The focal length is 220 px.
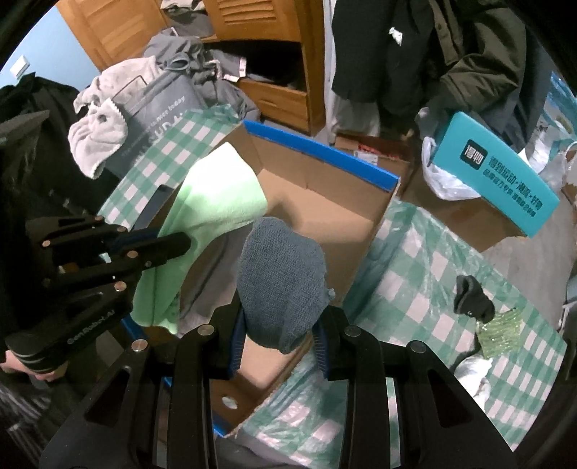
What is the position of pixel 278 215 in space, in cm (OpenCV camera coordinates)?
(-0.1, -2.7, 33.3)

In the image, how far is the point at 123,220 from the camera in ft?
1.317

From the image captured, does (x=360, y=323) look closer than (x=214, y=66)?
Yes

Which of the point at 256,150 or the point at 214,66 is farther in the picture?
the point at 214,66

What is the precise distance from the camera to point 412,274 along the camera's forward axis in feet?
0.840

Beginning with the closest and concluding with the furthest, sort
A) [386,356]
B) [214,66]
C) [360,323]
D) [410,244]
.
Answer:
[386,356], [360,323], [410,244], [214,66]

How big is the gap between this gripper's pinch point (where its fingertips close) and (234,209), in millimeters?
70

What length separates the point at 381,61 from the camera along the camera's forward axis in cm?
33.1

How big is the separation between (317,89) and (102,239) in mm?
765

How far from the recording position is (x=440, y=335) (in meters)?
0.226

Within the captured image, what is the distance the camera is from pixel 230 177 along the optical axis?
0.496 feet

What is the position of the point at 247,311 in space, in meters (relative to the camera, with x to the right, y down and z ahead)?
(-0.014, 0.033, 0.091)

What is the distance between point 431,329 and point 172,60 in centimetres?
76.7

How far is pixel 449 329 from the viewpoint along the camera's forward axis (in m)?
0.225

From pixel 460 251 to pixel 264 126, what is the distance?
1.079 ft

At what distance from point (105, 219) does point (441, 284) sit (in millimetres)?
665

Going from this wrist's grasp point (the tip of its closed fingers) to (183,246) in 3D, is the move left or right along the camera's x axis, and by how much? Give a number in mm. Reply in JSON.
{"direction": "left", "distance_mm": 69}

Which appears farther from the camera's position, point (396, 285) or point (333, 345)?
point (396, 285)

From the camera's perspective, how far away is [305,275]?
0.090 metres

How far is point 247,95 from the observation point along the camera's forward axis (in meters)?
0.811

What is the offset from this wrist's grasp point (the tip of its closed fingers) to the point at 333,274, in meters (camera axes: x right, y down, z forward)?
(0.070, 0.016, 0.152)

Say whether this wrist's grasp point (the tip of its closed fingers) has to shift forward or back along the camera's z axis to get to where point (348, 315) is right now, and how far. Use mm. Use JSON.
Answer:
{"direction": "forward", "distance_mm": 123}

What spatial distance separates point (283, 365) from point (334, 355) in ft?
0.713

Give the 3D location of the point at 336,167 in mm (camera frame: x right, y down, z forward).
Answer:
(67, -77, 247)

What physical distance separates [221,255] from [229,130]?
0.277 m

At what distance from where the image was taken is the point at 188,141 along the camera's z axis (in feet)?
1.462

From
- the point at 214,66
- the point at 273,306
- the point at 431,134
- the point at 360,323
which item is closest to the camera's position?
the point at 273,306
